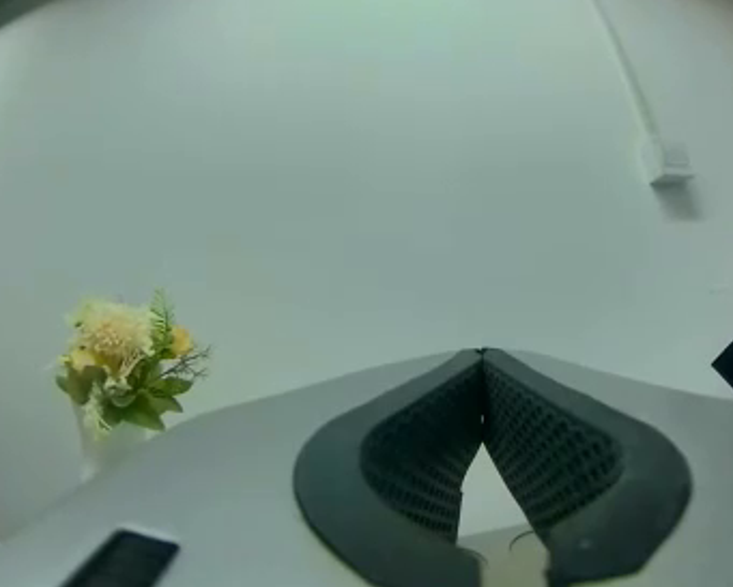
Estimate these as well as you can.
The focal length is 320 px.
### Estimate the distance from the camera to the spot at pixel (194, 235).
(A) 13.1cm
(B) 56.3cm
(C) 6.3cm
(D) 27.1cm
(B)

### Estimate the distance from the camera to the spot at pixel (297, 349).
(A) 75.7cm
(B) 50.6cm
(B)

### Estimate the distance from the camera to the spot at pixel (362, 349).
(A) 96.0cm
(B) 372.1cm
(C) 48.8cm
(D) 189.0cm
(C)

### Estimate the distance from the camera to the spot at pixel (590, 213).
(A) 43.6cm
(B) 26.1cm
(A)

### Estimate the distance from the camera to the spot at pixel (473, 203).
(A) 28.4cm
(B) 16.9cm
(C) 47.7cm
(C)

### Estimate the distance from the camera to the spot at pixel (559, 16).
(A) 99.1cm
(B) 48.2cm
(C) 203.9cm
(B)

